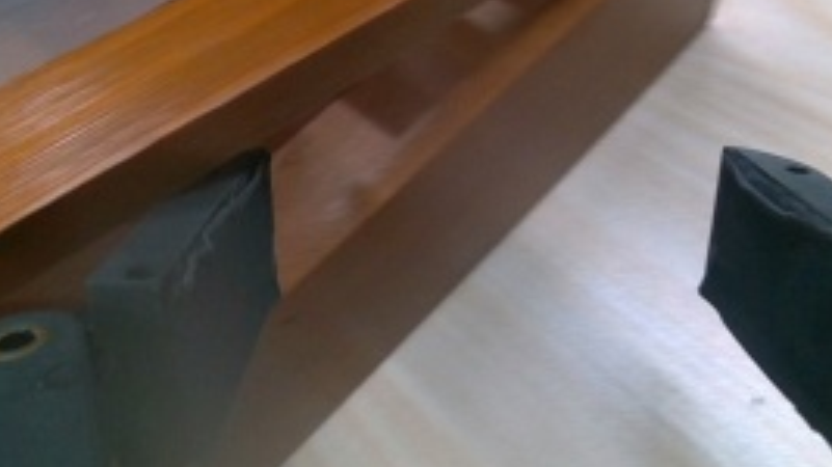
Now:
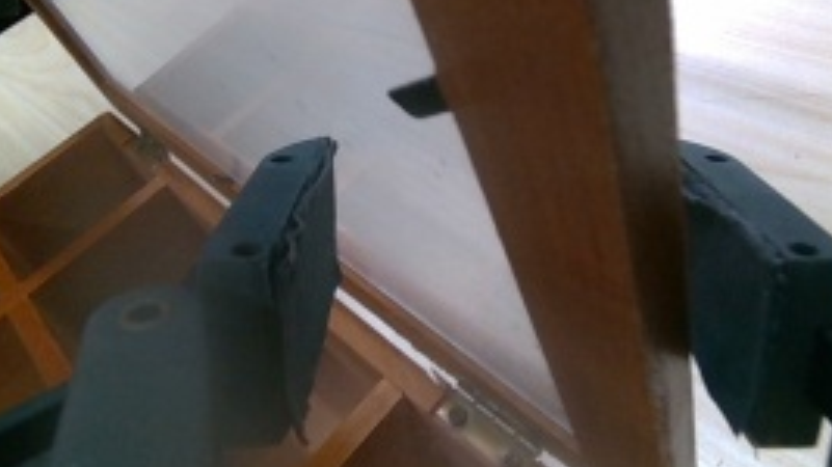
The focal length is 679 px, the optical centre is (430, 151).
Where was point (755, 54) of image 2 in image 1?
out of view
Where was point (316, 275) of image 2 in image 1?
on the gripper
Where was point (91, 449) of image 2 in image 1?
on the gripper
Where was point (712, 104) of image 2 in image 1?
out of view
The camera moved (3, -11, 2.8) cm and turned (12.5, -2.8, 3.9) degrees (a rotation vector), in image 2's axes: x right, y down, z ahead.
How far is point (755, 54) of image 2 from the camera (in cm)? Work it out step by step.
Same point in image 1: out of view, so can't triangulate
Depth ≈ 27.7 cm
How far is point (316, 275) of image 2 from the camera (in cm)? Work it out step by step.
Same point in image 1: it moves with the camera, so can't triangulate
Depth ≈ 8.6 cm
